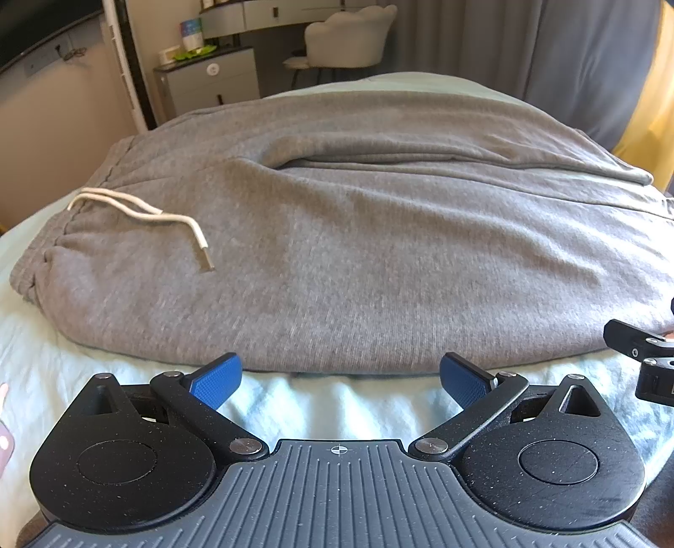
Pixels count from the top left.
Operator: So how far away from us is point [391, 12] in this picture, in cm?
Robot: 112.1 cm
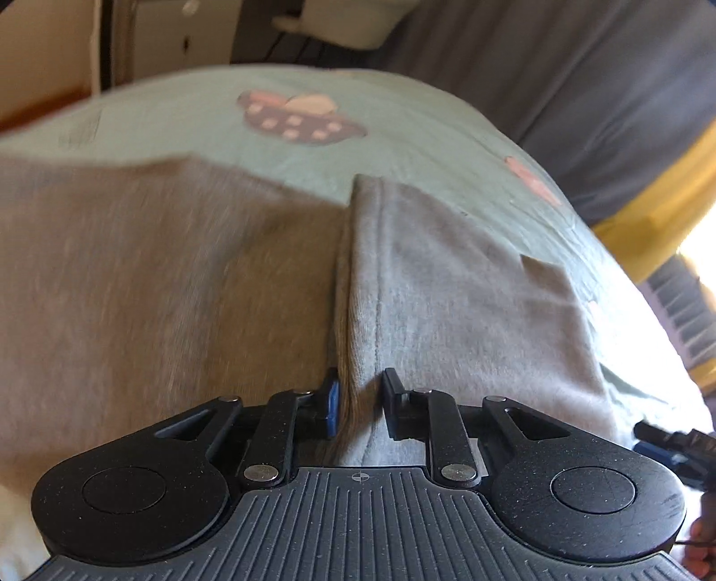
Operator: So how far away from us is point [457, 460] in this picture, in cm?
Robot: 6.6 cm
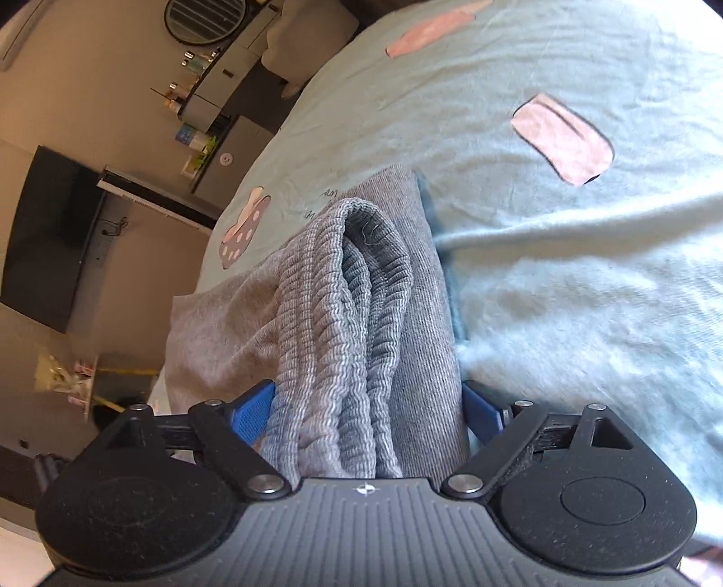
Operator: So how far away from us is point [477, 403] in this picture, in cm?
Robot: 12.4 cm
